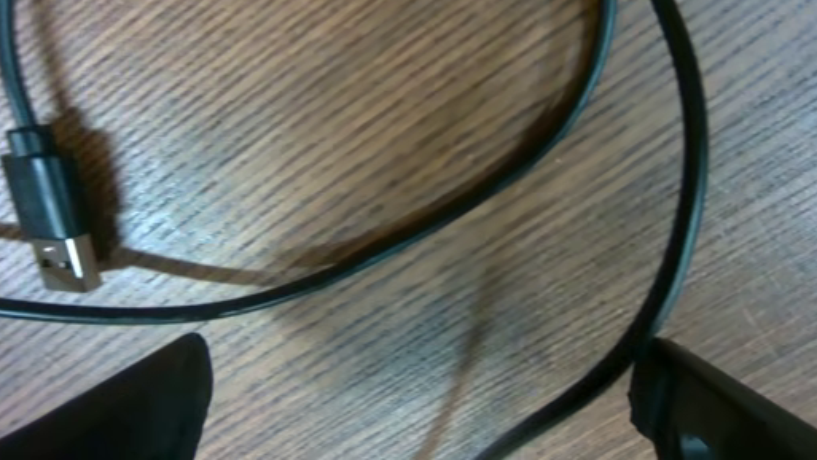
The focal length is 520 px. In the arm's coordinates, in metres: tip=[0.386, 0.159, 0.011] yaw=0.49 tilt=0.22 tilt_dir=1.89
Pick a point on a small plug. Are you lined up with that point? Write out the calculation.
Small plug: at (43, 180)
Spot straight below the gripper: (425, 307)
Offset right in the picture ~ -0.074 m
Offset up in the picture ~ 0.031 m
Picture right, in the arm's axes = (cos(yaw), sin(yaw)) = (cos(0.49), sin(0.49)) = (0.882, 0.471)
Picture up, in the arm's axes = (-sin(yaw), cos(yaw)) = (-0.471, 0.882)
Move = offset right * picture right + offset up * picture up = -0.074 * (0.882, 0.471) + 0.031 * (-0.471, 0.882) = (-0.080, -0.008) m
Target = tip + move = (0.386, 0.159) + (-0.080, -0.008) = (0.306, 0.151) m
Length of the move = sqrt((-0.080)**2 + (-0.008)**2) = 0.080 m
Lined up (within 0.02 m)? 0.080 >= 0.02, so no
